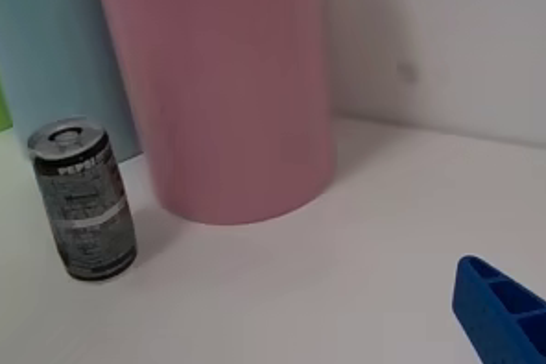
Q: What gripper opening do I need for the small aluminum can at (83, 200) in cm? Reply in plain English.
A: The small aluminum can at (83, 200): about 5.3 centimetres.
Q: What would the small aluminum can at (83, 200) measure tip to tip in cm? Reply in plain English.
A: It's 11.1 centimetres long.
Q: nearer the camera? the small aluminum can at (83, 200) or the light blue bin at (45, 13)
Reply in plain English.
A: The small aluminum can is in front.
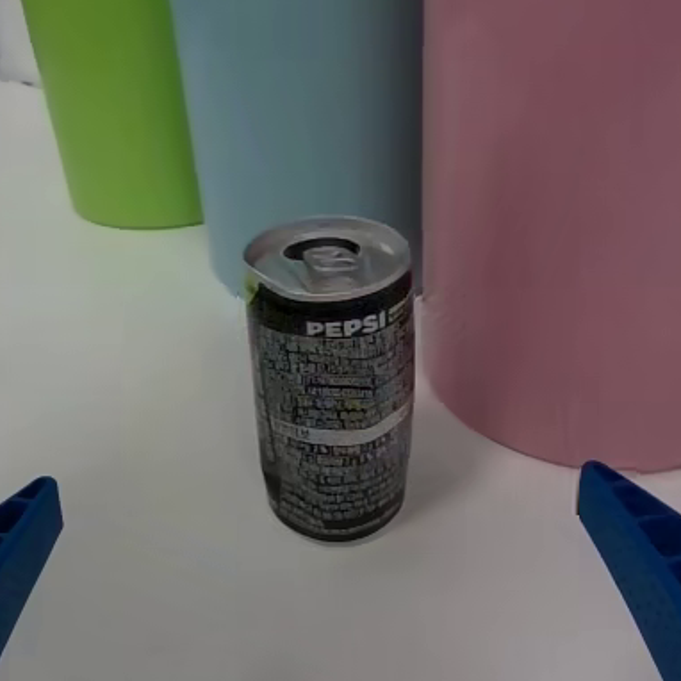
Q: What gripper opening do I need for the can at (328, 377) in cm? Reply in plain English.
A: The can at (328, 377): about 5.2 centimetres.
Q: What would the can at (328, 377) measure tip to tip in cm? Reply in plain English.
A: It's 11.2 centimetres long.
